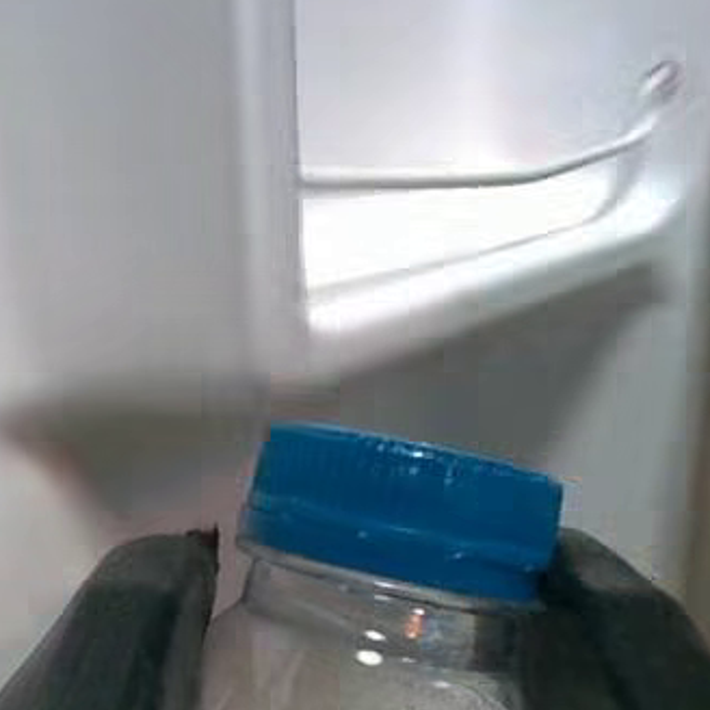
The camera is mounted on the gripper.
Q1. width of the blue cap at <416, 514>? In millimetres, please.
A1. 12

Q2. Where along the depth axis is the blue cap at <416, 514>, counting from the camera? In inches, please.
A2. 3.2

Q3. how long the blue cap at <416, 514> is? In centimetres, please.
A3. 3.0

